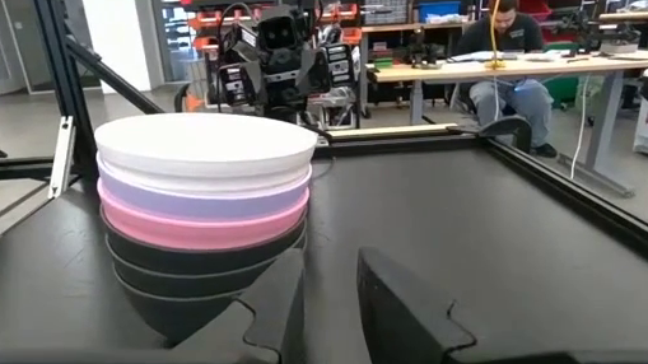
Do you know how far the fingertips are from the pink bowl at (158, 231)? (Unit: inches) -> 6.3 in
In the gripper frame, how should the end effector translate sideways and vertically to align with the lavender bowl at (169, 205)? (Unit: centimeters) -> Left by 7.8 cm, then down by 3.2 cm
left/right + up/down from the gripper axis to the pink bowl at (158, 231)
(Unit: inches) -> Left by 3.5 in, then down by 1.9 in
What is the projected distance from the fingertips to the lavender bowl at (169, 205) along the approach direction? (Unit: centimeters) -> 12.2 cm
